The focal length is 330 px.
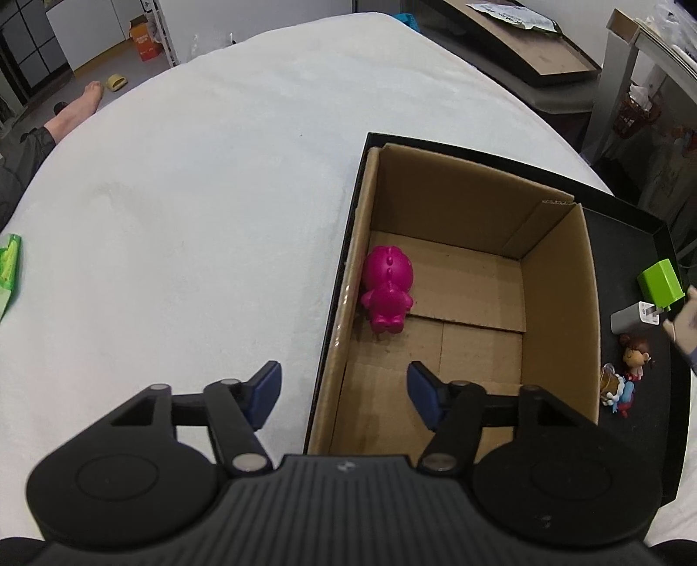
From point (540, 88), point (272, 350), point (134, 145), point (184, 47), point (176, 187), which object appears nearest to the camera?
point (272, 350)

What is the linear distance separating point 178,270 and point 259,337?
0.341ft

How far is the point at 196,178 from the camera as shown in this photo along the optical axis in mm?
312

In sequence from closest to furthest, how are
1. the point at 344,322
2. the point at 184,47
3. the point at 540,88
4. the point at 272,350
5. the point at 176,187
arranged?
1. the point at 344,322
2. the point at 272,350
3. the point at 176,187
4. the point at 540,88
5. the point at 184,47

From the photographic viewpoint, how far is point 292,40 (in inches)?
17.49

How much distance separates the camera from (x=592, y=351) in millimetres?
146

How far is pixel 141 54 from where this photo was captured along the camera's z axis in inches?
49.90

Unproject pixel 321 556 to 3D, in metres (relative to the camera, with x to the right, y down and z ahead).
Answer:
(-0.004, 0.040, 0.037)

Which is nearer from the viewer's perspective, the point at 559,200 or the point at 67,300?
the point at 559,200

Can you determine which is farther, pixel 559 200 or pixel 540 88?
pixel 540 88

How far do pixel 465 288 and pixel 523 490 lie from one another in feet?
0.704

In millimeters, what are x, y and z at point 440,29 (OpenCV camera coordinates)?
(216, -592, 536)

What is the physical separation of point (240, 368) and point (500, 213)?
224 mm

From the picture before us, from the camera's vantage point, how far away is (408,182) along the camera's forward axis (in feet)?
0.676

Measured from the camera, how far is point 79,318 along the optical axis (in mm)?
247

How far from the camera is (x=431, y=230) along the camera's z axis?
249 millimetres

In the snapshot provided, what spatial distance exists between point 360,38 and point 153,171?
0.411 meters

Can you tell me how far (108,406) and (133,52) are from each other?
240.0 centimetres

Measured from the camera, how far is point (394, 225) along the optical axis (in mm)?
252

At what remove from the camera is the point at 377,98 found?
36.4 centimetres

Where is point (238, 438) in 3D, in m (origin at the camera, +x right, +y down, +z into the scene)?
(-0.025, 0.035, 0.068)

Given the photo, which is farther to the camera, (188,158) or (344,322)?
(188,158)

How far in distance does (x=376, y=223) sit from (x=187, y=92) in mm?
389
